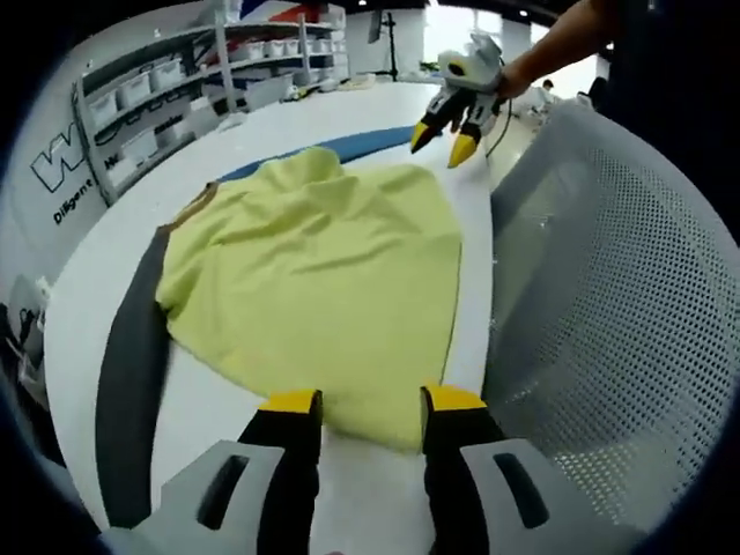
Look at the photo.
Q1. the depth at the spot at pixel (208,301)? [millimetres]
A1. Maybe 181 millimetres.

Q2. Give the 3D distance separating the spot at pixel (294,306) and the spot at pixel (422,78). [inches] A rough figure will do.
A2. Best guess: 139 inches.

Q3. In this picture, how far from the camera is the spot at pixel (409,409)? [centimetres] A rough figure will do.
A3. Estimated at 13 centimetres.

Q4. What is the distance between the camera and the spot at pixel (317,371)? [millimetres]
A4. About 143 millimetres from the camera.

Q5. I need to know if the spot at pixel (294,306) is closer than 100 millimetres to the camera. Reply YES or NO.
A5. NO

